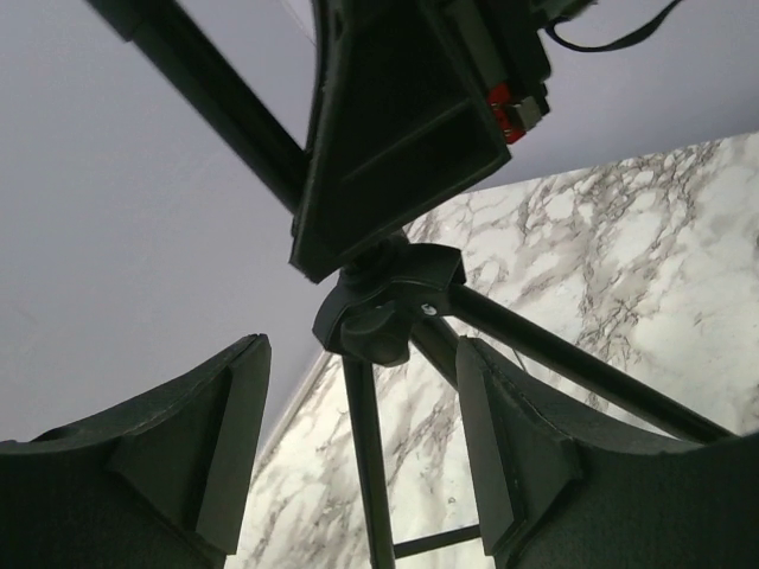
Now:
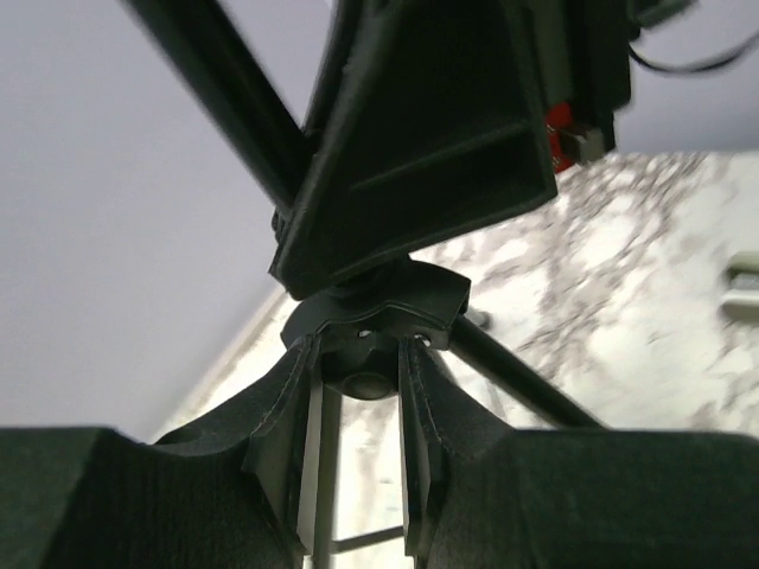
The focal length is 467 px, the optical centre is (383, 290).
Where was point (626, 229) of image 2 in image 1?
[653, 223]
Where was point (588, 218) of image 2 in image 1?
[614, 221]
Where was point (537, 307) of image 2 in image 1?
[577, 311]
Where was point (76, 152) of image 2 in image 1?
[142, 236]
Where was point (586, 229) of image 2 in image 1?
[613, 231]
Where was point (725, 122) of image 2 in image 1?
[732, 107]
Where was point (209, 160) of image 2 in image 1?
[254, 229]
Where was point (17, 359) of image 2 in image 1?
hidden
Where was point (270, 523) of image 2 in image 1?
on the gripper
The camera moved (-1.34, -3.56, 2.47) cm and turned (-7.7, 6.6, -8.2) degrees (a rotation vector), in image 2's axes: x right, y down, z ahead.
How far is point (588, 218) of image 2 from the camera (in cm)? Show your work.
In image 1: (614, 221)
Lens distortion: small
With the camera's turn undone = (614, 221) rotated by (7.7, -6.6, 8.2) degrees = (567, 190)
Disparity in y = 190 - 218 = -28 px
Pixels from centre = 190 - 290 = -100 px
Depth = (focal length × move down - pixels from centre × move ahead) / disparity = (467 × (-3.56) - (-100) × 2.47) / (-28) = (-1662.52 - (-247)) / (-28) = -1415.52 / (-28) = 50.6 cm
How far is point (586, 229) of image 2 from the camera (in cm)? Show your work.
In image 1: (613, 231)
Lens distortion: small
With the camera's turn undone = (613, 231) rotated by (7.7, -6.6, 8.2) degrees = (564, 200)
Disparity in y = 200 - 229 = -29 px
Pixels from centre = 200 - 290 = -90 px
Depth = (focal length × move down - pixels from centre × move ahead) / disparity = (467 × (-3.56) - (-90) × 2.47) / (-29) = (-1662.52 - (-222.3)) / (-29) = -1440.22 / (-29) = 49.7 cm
